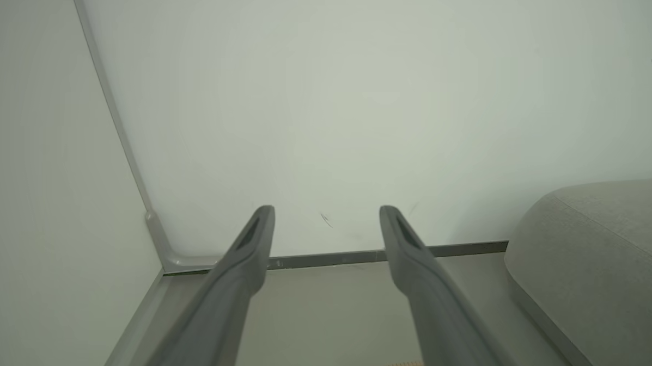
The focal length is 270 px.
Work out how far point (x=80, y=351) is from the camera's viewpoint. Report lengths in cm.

47.2 cm

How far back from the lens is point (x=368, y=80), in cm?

66.8 cm

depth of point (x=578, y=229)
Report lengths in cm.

48.8 cm

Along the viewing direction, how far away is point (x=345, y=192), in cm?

78.6 cm

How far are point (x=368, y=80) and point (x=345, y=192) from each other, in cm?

31.3 cm

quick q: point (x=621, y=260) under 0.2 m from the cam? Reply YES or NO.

NO

